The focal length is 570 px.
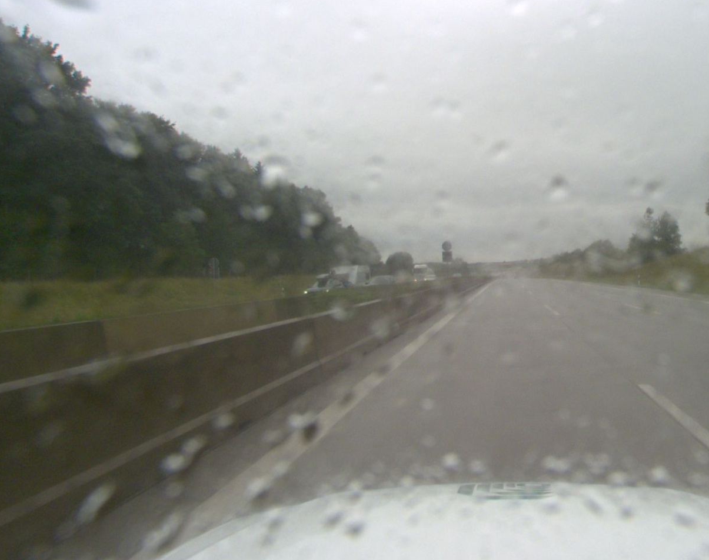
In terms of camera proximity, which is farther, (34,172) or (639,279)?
(34,172)

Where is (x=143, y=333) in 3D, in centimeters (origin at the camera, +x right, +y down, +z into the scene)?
(-307, 81, 998)

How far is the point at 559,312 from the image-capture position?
1905cm

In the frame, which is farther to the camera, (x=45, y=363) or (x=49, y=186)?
(x=49, y=186)

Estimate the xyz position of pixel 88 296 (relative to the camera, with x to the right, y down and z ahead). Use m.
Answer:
(-16.33, 0.97, 42.73)

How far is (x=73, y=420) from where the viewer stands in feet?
13.6

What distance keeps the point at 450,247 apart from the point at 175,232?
41795 millimetres

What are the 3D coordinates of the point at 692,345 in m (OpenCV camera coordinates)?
(6.68, 1.31, 10.09)

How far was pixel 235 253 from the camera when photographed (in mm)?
85639

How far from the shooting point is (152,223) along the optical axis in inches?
3067

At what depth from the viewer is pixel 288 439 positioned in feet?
18.3

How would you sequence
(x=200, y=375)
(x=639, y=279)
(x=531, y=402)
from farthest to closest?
(x=639, y=279)
(x=531, y=402)
(x=200, y=375)

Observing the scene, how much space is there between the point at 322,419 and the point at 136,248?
7665 cm

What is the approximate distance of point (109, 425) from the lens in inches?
173

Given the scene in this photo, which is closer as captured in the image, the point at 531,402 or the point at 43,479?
the point at 43,479

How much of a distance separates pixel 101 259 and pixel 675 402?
66330 millimetres

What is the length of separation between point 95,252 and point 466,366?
5913cm

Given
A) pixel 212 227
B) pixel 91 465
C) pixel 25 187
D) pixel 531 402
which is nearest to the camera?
pixel 91 465

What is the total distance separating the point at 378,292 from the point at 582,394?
1389 cm

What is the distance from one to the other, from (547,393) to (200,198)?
84.0 meters

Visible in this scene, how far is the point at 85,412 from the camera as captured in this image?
423 cm

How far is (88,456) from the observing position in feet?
13.6

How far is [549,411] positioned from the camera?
235 inches
